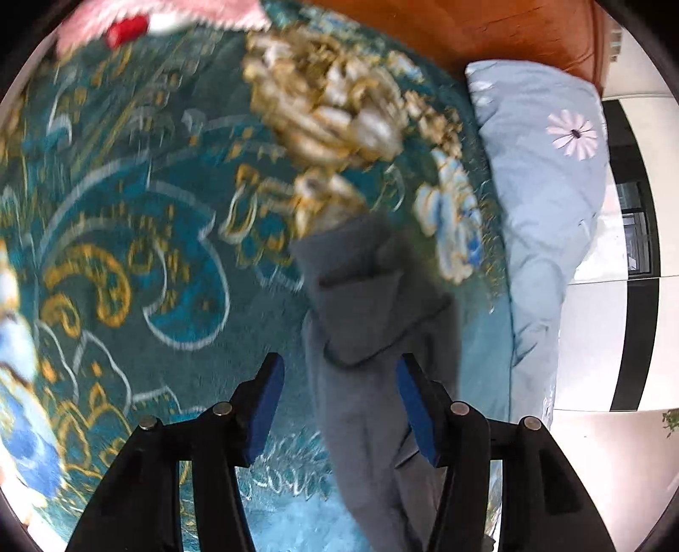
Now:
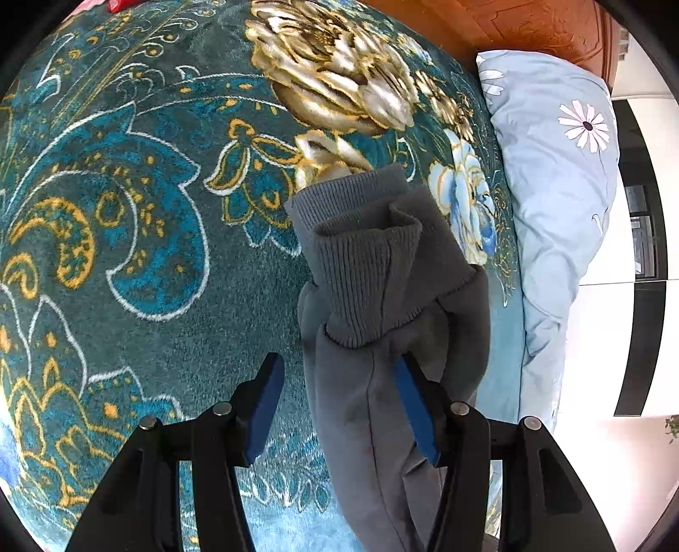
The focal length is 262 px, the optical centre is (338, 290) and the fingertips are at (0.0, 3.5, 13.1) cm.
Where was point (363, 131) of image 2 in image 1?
[355, 165]
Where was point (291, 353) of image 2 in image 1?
[297, 369]
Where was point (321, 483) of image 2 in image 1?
[324, 474]
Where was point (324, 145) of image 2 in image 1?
[319, 185]
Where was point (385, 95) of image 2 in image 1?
[375, 126]
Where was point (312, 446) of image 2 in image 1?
[316, 443]
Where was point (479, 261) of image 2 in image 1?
[464, 274]
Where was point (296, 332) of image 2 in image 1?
[301, 351]
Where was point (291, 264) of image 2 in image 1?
[295, 296]
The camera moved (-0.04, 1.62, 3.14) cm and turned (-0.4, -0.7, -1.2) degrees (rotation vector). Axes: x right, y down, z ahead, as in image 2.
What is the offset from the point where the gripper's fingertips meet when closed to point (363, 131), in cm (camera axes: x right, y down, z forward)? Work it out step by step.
In image 1: (355, 165)
Lens distortion: too large to triangulate
Depth: about 18.3 cm
Right of the camera: about 2.1 cm
Down from the camera: about -12.9 cm
From the fingertips = (right, down, depth) - fingertips = (2.1, -12.9, 18.3) - (0.0, 3.5, 13.1) = (2.1, -16.4, 5.2) cm
Between the fingers? no
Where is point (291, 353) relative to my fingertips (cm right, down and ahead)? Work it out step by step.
In image 1: (297, 369)
Lens distortion: too large to triangulate
Depth: about 14.0 cm
Right of the camera: about -2.6 cm
Down from the camera: about 3.5 cm
From the fingertips = (right, down, depth) - fingertips = (-2.6, 3.5, 14.0) - (0.0, 3.5, 13.1) = (-2.6, 0.0, 0.9) cm
Between the fingers? maybe
